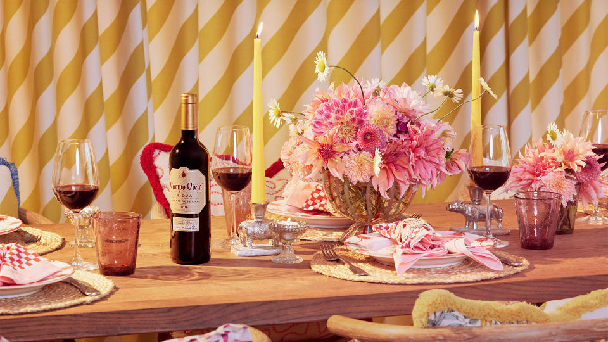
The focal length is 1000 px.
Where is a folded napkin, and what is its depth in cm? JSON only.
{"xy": [432, 244], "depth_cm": 178.2}
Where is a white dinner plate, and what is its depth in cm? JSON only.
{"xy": [388, 247], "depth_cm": 182.5}
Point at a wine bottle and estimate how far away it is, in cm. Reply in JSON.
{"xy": [189, 190], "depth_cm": 177.7}
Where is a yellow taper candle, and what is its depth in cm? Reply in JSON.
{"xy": [258, 129], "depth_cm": 183.7}
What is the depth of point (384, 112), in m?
1.858
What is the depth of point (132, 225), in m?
1.722
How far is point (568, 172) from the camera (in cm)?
207.2
